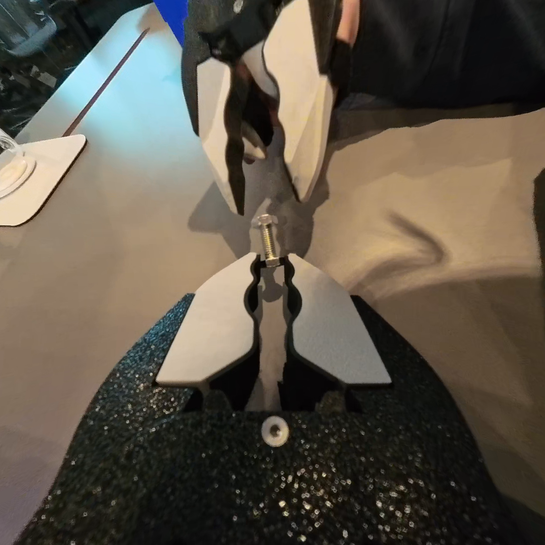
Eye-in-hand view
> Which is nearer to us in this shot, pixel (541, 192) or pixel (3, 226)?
For pixel (541, 192) versus pixel (3, 226), closer to the camera is pixel (541, 192).
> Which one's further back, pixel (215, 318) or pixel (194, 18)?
Of pixel (215, 318) and pixel (194, 18), the one farther from the camera is pixel (194, 18).
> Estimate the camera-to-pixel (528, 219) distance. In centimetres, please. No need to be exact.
In this image, the depth of pixel (528, 219) is roughly 14 centimetres.
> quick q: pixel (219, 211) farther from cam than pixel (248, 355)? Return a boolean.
True
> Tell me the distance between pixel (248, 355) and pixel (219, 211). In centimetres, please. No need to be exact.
In the real scene, pixel (248, 355) and pixel (219, 211) are separated by 17 centimetres, point to point.
